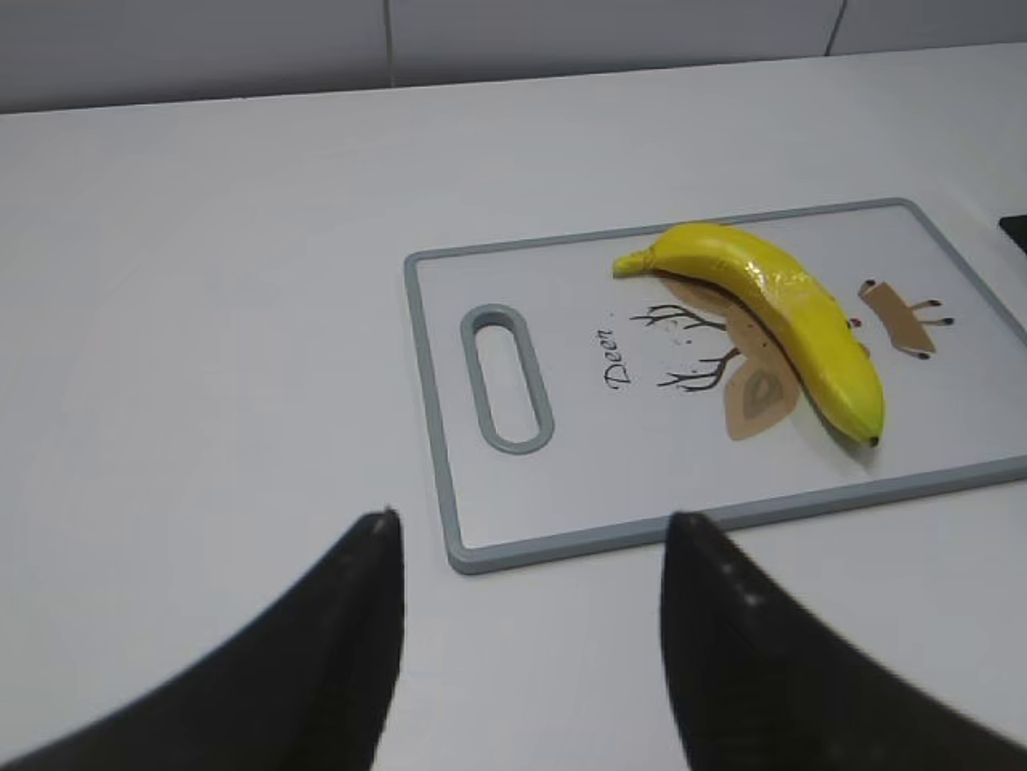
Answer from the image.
Operator: What's the minimum gripper opening that fits around the pale grey handle?
Robot: 0.041m
Operator: Could you estimate how far the pale grey handle is from the camera?
Robot: 0.487m
